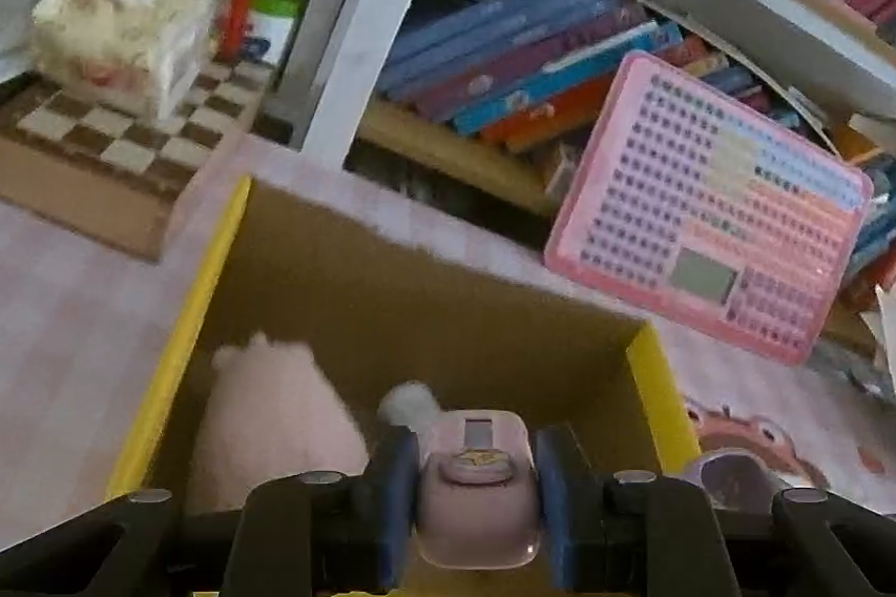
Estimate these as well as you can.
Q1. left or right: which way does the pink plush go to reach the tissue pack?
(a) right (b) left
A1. b

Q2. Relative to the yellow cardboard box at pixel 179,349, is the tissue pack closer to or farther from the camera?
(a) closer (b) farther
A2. b

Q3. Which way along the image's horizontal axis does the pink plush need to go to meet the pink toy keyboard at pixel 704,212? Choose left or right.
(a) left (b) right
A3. b

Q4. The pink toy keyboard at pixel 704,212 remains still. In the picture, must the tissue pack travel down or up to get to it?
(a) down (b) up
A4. a

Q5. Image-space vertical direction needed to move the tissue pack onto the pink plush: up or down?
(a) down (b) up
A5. a

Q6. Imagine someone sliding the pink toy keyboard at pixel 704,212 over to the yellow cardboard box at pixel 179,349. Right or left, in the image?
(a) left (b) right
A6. a

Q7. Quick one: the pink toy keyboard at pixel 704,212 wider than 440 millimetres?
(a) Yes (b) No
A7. b

